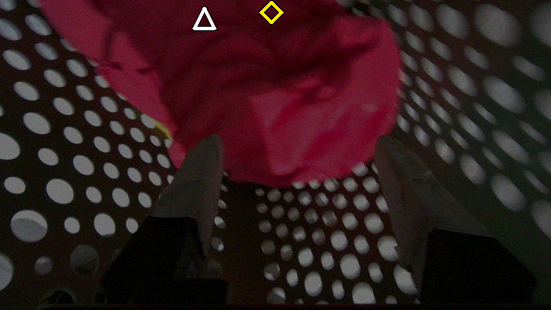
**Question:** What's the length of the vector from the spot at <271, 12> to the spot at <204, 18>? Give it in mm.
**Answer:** Approximately 61 mm.

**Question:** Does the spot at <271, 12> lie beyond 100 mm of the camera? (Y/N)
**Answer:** Y.

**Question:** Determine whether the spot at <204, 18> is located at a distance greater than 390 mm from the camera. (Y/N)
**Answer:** N.

